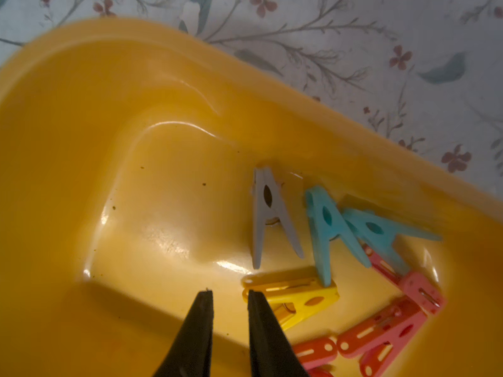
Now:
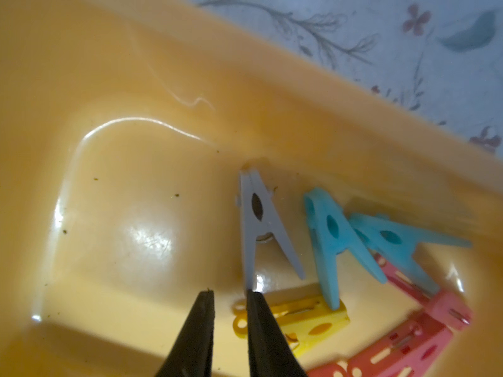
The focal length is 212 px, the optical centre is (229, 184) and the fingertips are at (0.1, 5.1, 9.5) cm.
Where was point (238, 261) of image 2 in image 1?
[249, 240]
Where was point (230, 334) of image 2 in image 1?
[239, 300]
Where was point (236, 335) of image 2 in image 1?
[244, 300]
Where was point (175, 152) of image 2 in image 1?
[205, 150]
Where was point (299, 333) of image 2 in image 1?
[296, 303]
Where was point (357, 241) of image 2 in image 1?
[348, 230]
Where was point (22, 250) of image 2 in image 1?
[83, 219]
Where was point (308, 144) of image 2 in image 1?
[311, 150]
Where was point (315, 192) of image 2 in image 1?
[315, 189]
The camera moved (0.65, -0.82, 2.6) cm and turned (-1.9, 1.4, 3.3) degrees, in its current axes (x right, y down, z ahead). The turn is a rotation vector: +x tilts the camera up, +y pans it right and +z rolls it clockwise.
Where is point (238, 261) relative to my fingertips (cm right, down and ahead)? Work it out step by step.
Same point in image 1: (249, 240)
Lens distortion: small
With the camera's turn undone = (249, 240) rotated by (1.9, -1.4, -3.3) degrees = (247, 231)
Shift in y = 231 - 261 = -30 px
Pixels from centre = 231 - 184 = 47 px
Depth = (focal length · move down - pixels from centre · move ahead) / shift = (212 · (-0.82) - 47 · 2.6) / (-30) = (-173.84 - 122.2) / (-30) = -296.04 / (-30) = 9.9 cm
Right of the camera ≈ 0.4 cm
Down from the camera ≈ 3.4 cm
From the fingertips = (right, down, depth) - fingertips = (0.4, 3.4, 9.9) - (0.1, 5.1, 9.5) = (0.3, -1.7, 0.4) cm
Between the fingers? maybe
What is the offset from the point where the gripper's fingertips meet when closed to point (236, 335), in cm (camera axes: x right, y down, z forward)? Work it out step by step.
Same point in image 1: (244, 300)
Lens distortion: small
With the camera's turn undone = (244, 300) rotated by (1.9, -1.4, -3.3) degrees = (245, 290)
Shift in y = 290 - 335 = -45 px
Pixels from centre = 290 - 184 = 106 px
Depth = (focal length · move down - pixels from centre · move ahead) / shift = (212 · (-0.82) - 106 · 2.6) / (-45) = (-173.84 - 275.6) / (-45) = -449.44 / (-45) = 10.0 cm
Right of the camera ≈ 0.3 cm
Down from the camera ≈ 6.7 cm
From the fingertips = (right, down, depth) - fingertips = (0.3, 6.7, 10.0) - (0.1, 5.1, 9.5) = (0.2, 1.6, 0.5) cm
Between the fingers? maybe
